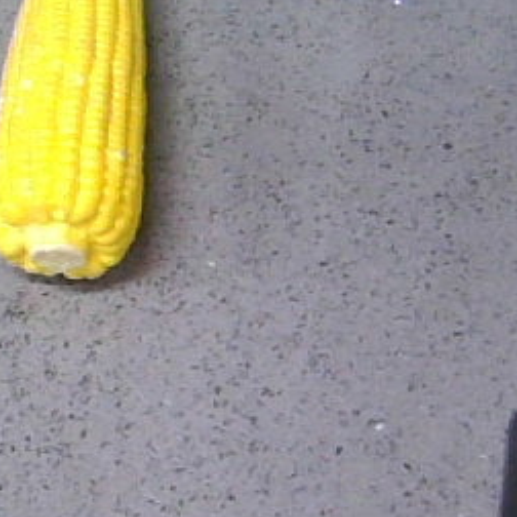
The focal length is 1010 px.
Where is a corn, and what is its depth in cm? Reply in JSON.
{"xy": [60, 195], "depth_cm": 30.8}
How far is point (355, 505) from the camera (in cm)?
29.2
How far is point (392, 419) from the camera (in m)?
0.309
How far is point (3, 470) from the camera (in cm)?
29.9
